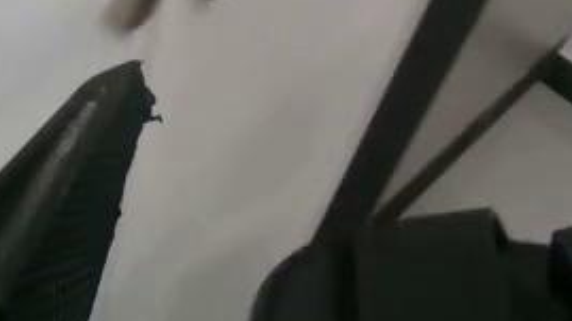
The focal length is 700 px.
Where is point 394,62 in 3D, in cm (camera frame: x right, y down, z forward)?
(8.8, -8.0, 55.8)

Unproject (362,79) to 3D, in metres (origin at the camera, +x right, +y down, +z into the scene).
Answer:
(0.058, -0.062, 0.525)

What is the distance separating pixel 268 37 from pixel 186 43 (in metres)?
0.07

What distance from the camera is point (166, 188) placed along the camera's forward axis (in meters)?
0.39

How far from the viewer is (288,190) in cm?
52.0

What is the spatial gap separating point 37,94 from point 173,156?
10.7cm

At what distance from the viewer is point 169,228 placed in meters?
0.41

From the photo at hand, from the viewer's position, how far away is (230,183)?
44.4 cm

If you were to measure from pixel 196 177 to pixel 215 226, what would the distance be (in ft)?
0.19

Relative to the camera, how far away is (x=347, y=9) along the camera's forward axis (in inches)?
17.84

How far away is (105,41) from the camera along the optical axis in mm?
292

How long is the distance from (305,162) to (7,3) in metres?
0.30

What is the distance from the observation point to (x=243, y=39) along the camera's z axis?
0.38 m

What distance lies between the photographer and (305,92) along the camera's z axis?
18.19 inches

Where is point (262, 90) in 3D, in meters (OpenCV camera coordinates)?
(-0.014, -0.043, 0.418)

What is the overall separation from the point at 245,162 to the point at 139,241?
0.285ft

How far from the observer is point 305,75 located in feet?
1.48
